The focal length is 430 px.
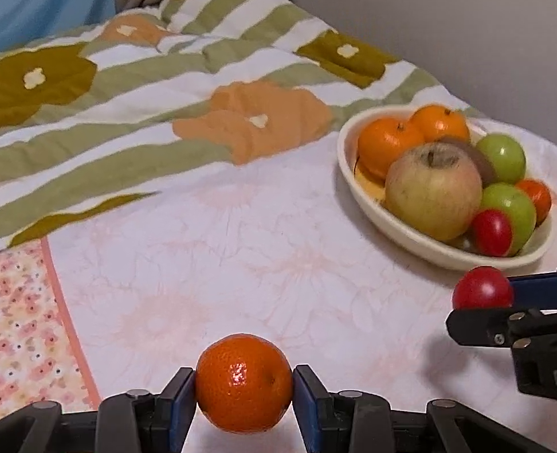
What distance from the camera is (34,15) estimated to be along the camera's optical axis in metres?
1.088

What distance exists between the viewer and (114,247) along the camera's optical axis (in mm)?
284

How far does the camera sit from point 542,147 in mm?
433

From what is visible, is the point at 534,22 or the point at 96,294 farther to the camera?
the point at 534,22

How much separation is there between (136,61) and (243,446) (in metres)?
0.757

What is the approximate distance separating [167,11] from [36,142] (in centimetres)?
66.7

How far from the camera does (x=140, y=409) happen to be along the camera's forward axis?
10.1 cm

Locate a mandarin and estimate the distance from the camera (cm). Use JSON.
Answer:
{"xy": [243, 383], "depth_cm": 13.0}

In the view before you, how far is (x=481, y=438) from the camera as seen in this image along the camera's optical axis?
8.2 cm

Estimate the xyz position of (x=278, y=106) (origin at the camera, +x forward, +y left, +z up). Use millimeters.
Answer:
(756, -2, 217)

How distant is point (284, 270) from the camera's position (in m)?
0.285

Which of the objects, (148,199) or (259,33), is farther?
(259,33)

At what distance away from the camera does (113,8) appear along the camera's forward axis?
122.4cm

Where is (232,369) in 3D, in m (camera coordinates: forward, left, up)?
(0.132, 0.015, -0.046)

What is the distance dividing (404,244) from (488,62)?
0.918 meters

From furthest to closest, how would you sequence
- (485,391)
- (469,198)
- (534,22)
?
(534,22), (469,198), (485,391)

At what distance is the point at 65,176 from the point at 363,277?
50.7 cm

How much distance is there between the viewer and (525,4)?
2.583 feet
